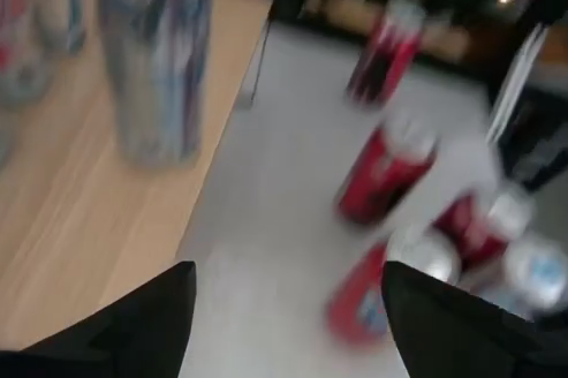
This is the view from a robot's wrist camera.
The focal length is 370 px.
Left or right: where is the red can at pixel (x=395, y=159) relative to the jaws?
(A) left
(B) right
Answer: B
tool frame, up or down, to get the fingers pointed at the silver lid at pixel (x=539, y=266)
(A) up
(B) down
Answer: B
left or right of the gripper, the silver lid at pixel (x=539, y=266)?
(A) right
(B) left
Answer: A
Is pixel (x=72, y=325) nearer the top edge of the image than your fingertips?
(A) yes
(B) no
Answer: B
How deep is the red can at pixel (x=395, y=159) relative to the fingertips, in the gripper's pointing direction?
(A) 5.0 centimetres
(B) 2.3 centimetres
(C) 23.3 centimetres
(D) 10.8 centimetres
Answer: C
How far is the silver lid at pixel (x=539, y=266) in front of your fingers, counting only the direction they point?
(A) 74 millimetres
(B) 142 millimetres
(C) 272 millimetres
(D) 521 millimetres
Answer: B
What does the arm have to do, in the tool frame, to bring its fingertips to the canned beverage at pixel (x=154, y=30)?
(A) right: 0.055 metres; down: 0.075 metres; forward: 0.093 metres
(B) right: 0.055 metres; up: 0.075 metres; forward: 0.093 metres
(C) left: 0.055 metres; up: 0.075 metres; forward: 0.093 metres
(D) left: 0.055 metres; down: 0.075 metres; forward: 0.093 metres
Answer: C
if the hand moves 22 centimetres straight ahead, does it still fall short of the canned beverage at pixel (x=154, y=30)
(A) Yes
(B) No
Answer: B
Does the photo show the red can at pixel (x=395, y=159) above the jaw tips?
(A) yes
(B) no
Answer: A
